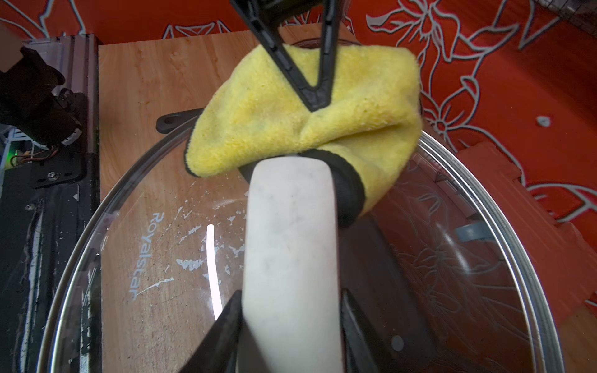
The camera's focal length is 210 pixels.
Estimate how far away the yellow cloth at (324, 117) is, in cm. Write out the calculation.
Actual size ~ 14.2 cm
Edge pixels: (216, 93), (418, 138)
Size in the image = sqrt((418 - 216)**2 + (138 - 93)**2) = 207 px
Depth = focal length * actual size / size in the image = 210 * 14.2 / 207 = 14.4 cm
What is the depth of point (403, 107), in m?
0.12
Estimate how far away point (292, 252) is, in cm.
8.3
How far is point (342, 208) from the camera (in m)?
0.12
